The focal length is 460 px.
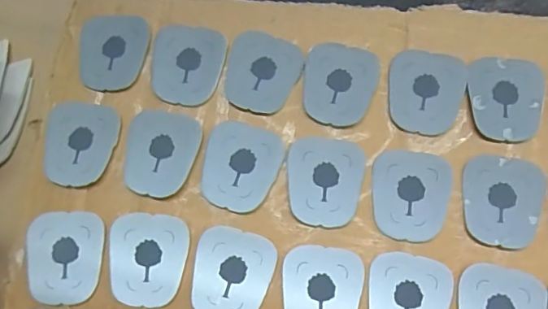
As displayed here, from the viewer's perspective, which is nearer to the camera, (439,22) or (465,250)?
(465,250)

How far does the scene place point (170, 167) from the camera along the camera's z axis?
20.4cm

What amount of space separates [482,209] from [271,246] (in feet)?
0.303

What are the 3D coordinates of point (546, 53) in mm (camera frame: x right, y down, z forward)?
(124, -46, 210)

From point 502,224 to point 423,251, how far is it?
1.38 inches

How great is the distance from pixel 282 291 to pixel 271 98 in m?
0.085

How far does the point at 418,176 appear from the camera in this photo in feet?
0.664

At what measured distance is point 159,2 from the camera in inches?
9.00

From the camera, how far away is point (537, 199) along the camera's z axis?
19.7 centimetres

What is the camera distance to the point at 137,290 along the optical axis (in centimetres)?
19.4

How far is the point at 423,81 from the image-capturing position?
0.691 feet

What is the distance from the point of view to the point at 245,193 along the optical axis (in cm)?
20.2

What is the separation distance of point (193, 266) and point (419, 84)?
129mm

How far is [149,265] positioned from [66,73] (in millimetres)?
101

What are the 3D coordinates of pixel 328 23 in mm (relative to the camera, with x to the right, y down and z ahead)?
(26, -63, 221)

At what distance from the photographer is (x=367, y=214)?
0.202 meters

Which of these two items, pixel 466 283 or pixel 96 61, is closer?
pixel 466 283

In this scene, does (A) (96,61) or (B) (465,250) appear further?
(A) (96,61)

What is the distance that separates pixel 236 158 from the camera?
0.205m

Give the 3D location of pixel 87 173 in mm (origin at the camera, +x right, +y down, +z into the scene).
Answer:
(-83, 8, 204)

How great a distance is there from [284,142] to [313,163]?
0.016m
